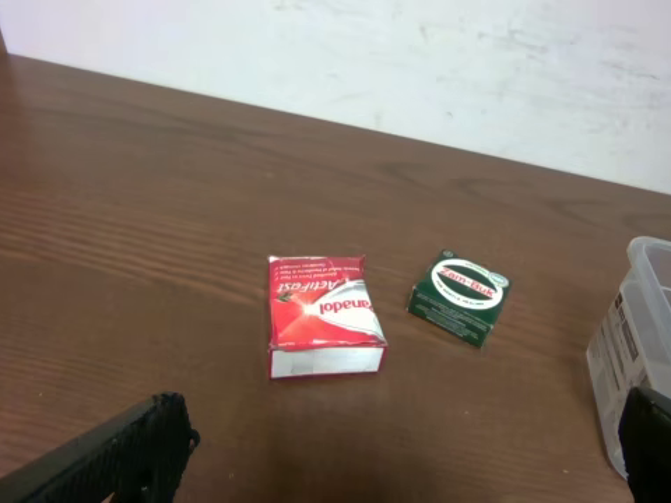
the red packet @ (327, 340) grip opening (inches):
2.5
